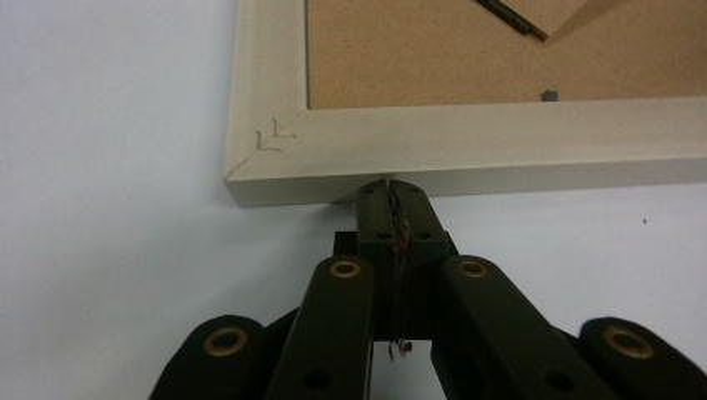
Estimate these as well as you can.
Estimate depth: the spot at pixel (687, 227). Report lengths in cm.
Somewhere near 11.9 cm.

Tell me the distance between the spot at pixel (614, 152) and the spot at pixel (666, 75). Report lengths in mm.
Roughly 72 mm in a straight line.

